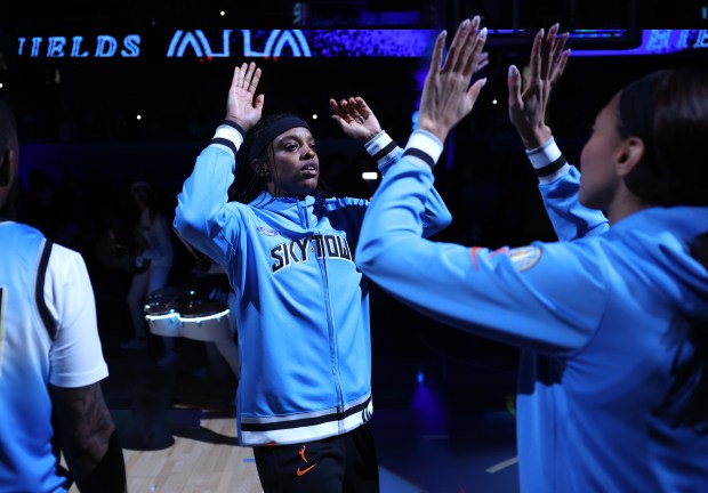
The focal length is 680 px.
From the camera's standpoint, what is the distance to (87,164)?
1298cm

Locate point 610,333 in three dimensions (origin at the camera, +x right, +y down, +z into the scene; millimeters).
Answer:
(400, 136, 1062)

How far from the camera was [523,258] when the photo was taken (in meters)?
1.08

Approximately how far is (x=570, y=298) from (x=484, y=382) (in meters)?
4.86

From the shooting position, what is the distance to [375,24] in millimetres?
10828

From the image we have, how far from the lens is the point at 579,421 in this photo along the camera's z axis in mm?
1141

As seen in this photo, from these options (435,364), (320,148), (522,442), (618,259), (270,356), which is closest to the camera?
(618,259)

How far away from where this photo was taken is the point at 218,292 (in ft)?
15.5

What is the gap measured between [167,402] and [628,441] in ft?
14.9

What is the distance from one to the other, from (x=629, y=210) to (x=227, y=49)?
28.4ft

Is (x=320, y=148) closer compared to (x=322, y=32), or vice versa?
(x=322, y=32)

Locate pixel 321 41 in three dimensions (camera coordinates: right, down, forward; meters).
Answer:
(-0.45, -2.84, 9.42)

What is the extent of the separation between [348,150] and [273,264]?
10863 millimetres

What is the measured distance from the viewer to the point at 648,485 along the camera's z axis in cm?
111

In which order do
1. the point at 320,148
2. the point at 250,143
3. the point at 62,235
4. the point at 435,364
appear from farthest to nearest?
the point at 320,148 > the point at 62,235 > the point at 435,364 > the point at 250,143

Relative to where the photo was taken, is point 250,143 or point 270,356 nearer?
point 270,356

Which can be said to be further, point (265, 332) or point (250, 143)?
point (250, 143)

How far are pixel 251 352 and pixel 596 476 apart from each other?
128cm

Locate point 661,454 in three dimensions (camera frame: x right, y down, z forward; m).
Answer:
(0.50, 0.34, 1.10)

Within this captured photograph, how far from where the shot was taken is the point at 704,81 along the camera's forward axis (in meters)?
1.10

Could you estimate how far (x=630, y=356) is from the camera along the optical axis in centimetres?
107

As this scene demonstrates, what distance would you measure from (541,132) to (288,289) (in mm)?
924

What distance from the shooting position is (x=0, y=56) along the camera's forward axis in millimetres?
10727
